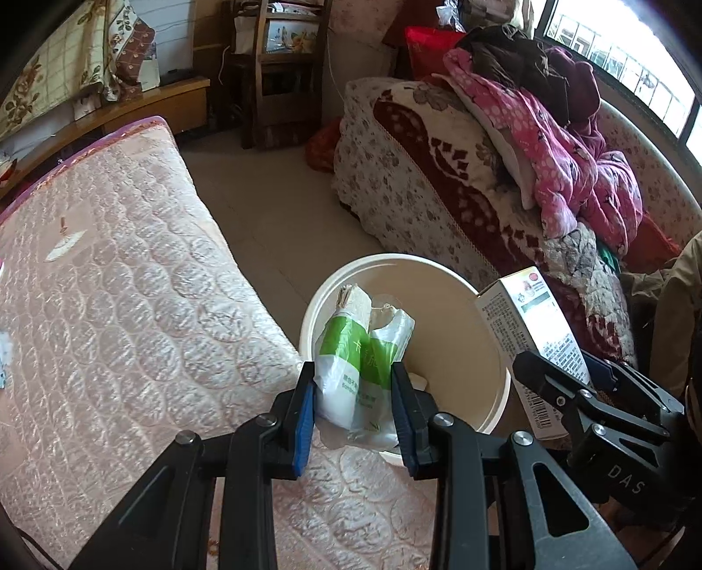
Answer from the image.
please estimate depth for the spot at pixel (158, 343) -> 15.1 cm
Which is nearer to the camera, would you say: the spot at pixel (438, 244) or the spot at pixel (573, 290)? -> the spot at pixel (573, 290)
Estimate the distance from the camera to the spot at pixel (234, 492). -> 4.7 cm
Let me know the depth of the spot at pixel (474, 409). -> 31.4 cm
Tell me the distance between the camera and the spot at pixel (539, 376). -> 11.0 cm
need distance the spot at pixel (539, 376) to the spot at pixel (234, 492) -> 13.9 cm
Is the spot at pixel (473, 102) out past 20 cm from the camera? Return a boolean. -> true
